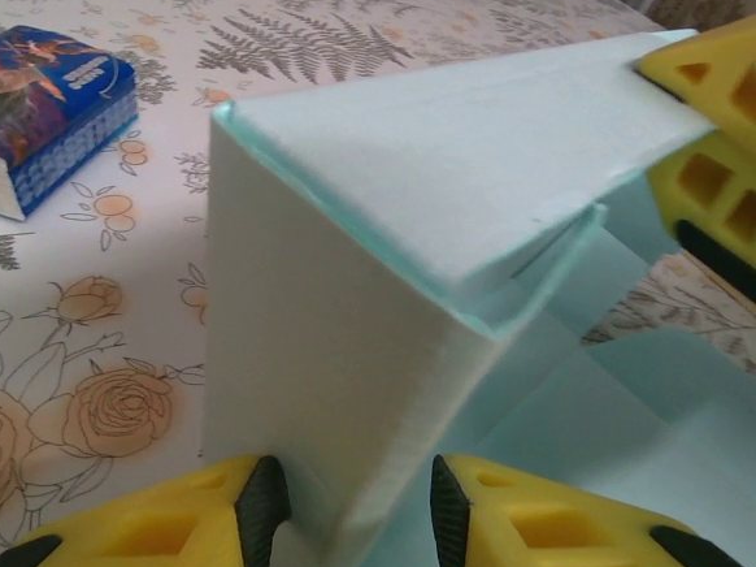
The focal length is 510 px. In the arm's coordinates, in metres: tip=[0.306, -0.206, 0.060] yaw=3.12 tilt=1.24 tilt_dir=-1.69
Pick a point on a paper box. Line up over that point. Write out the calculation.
Paper box: pixel (353, 278)
Spot straight below the gripper: (354, 477)
Offset right in the image ≈ -0.014 m
Offset up in the image ≈ 0.000 m
Image right, in the arm's axes = (cos(yaw), sin(yaw)) = (cos(3.12), sin(3.12)) = (-1.000, 0.022)
Image up, in the arm's axes = (-sin(yaw), cos(yaw)) = (-0.022, -1.000)
Move = offset right * image right + offset up * image up = -0.014 * (-1.000, 0.022) + 0.000 * (-0.022, -1.000) = (0.014, 0.000) m
Goal = tip + move = (0.306, -0.206) + (0.014, 0.000) = (0.320, -0.206) m
Distance to move = sqrt(0.014^2 + 0.000^2) = 0.014 m
Lined up before moving (within 0.02 m)? 0.014 < 0.02, so yes
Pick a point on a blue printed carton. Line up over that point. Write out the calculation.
Blue printed carton: pixel (16, 109)
Spot straight below the gripper: (354, 477)
Offset right in the image ≈ -0.107 m
Offset up in the image ≈ 0.113 m
Image right, in the arm's axes = (cos(yaw), sin(yaw)) = (cos(3.12), sin(3.12)) = (-1.000, 0.022)
Image up, in the arm's axes = (-sin(yaw), cos(yaw)) = (-0.022, -1.000)
Move = offset right * image right + offset up * image up = -0.107 * (-1.000, 0.022) + 0.113 * (-0.022, -1.000) = (0.105, -0.115) m
Goal = tip + move = (0.306, -0.206) + (0.105, -0.115) = (0.411, -0.321) m
Distance to move = sqrt(0.105^2 + (-0.115)^2) = 0.156 m
Lined up before moving (within 0.02 m)? 0.156 >= 0.02, so no
